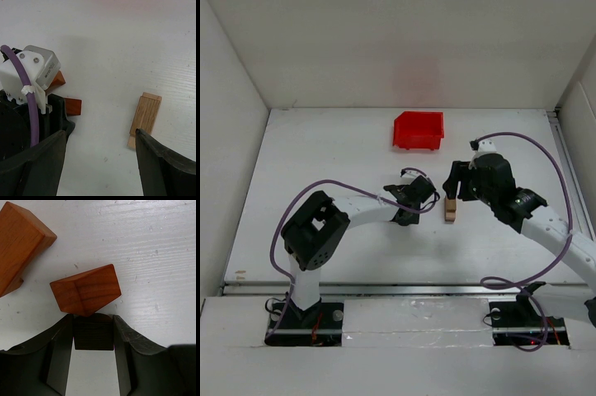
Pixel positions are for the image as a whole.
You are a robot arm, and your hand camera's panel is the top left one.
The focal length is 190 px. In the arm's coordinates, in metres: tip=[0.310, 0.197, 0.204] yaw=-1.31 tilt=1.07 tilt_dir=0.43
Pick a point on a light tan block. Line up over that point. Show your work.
Light tan block: at (145, 116)
Spot straight below the gripper: (132, 136)
Gap right in the image ≈ 0.024 m
Gap up in the image ≈ 0.029 m
Image right, in the arm's axes = (cos(yaw), sin(yaw)) = (cos(-1.31), sin(-1.31)) = (0.258, -0.966)
Image up, in the arm's axes = (-sin(yaw), cos(yaw)) = (0.966, 0.258)
Move = gap right × image right + gap up × image up = 0.024 × (0.258, -0.966) + 0.029 × (0.966, 0.258) = (0.034, -0.016) m
Target = tip + move = (0.310, 0.197) + (0.034, -0.016) = (0.344, 0.181) m
Distance to move = √(0.034² + (-0.016)²) = 0.038 m
Lined up before moving (within 0.02 m)? 0.038 ≥ 0.02, so no
